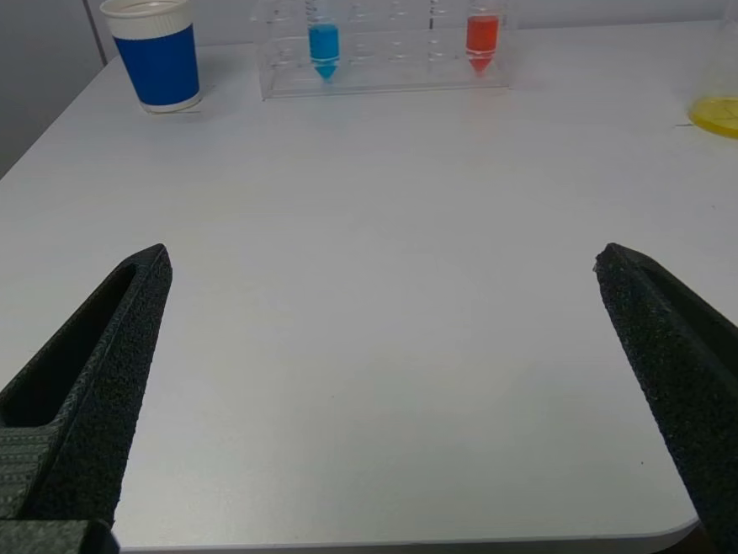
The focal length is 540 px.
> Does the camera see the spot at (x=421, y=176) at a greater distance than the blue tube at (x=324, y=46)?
No
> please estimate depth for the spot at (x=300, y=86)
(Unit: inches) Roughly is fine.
Close to 21 inches.
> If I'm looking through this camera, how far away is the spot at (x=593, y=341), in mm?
Roughly 282 millimetres.
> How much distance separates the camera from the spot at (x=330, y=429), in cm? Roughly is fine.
24 centimetres or so.
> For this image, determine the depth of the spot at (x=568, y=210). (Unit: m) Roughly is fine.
Roughly 0.37 metres from the viewpoint.
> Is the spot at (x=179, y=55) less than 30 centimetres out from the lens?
No
